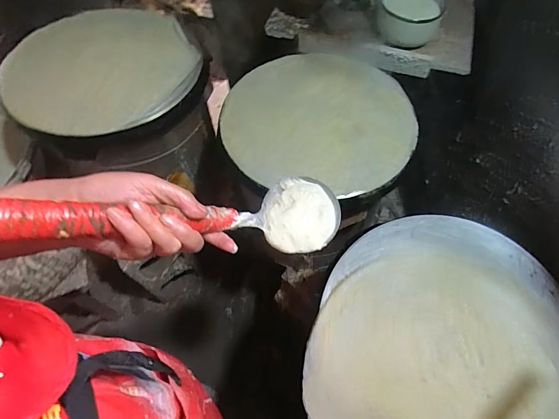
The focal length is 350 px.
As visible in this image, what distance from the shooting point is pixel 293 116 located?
0.708m

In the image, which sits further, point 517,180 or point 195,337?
point 195,337

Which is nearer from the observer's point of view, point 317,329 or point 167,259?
point 317,329

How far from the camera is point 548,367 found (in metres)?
0.459

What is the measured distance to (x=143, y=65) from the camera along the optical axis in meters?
0.747

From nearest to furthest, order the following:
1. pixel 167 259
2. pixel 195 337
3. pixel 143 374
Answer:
pixel 143 374, pixel 167 259, pixel 195 337

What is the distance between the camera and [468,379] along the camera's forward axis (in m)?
0.461

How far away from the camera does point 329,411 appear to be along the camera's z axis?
42.5 centimetres

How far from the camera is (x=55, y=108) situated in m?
0.703

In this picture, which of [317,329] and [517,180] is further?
[517,180]

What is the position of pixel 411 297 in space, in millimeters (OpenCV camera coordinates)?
(207, 138, 534)

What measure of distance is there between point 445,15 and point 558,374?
0.877 m

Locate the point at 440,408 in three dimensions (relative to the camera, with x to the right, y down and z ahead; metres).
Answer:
(0.207, 0.256, 0.435)

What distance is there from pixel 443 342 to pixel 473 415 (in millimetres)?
96

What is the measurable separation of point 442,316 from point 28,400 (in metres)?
0.492

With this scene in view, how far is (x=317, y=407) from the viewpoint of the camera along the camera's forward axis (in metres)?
0.432

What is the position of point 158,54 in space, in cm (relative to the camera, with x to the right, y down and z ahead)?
(-24.9, -32.5, 76.5)

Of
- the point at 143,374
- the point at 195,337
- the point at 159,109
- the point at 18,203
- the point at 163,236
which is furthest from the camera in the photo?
the point at 195,337

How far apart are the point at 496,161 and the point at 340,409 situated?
2.580 ft

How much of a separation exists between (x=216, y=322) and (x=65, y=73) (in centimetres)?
103.6

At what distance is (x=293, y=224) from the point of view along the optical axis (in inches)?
17.02

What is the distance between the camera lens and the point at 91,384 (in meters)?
0.368

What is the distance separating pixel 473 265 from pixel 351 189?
241mm
